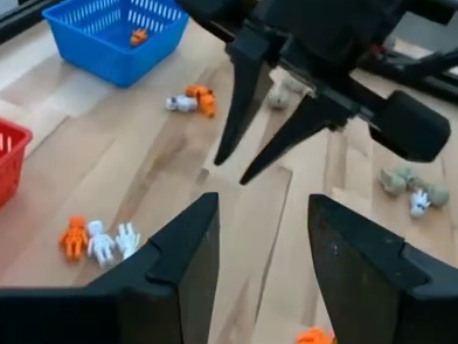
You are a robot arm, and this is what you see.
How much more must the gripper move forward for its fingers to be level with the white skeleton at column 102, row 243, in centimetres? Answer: Close to 14.0 centimetres.
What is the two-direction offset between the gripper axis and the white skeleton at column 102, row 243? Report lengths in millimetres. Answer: The gripper should go 106 millimetres left and 109 millimetres down.
